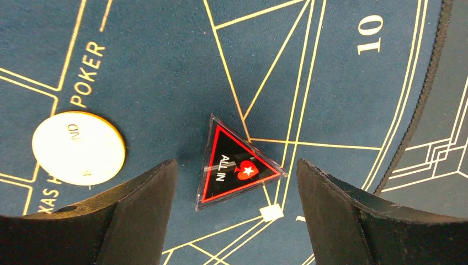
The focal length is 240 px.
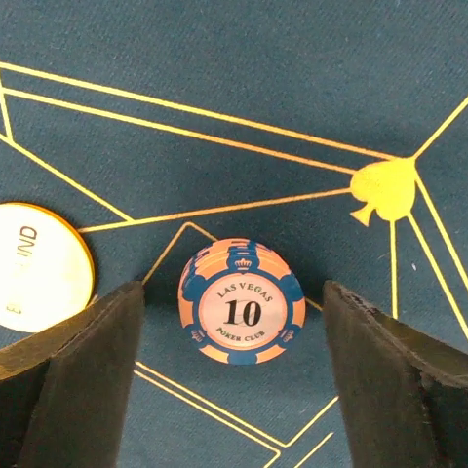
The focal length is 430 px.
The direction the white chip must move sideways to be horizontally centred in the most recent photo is right.
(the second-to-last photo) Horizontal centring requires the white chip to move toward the right.
